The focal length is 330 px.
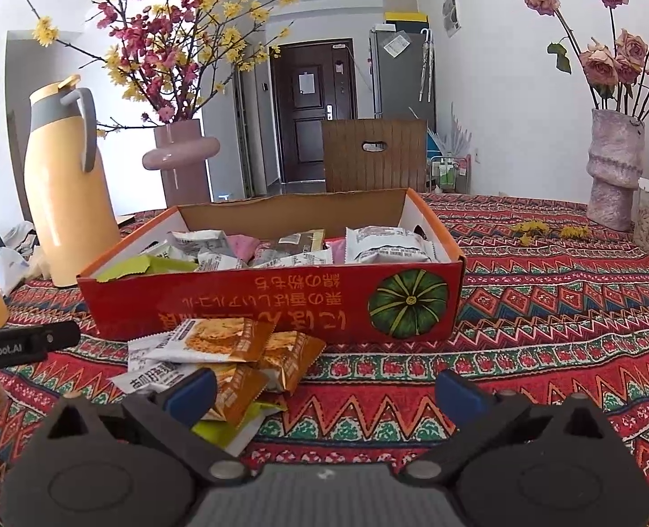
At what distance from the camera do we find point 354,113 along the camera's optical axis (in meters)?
4.413

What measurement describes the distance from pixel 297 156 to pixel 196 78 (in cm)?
444.7

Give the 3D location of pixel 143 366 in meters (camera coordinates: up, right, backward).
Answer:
(-0.064, -0.117, -0.186)

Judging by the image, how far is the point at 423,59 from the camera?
2.534m

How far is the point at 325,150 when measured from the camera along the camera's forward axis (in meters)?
1.209

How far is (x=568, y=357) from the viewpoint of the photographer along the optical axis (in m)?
0.205

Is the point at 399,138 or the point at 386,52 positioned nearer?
the point at 399,138

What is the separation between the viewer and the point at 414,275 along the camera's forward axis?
21.9 centimetres

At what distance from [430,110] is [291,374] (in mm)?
3108

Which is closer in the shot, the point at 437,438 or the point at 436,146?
the point at 437,438

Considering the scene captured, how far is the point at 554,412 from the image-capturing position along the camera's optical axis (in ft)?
0.217

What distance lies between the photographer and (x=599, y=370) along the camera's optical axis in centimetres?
18.4

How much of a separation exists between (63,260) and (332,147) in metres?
1.016

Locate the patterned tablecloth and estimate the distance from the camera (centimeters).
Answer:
[551, 310], 26.4 centimeters

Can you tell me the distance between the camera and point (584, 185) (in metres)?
0.757

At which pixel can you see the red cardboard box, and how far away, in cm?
(254,310), 23.8 cm

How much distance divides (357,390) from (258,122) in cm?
399.8

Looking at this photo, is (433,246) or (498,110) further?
(498,110)

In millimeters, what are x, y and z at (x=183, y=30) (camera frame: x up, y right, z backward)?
(406, -239, -434)
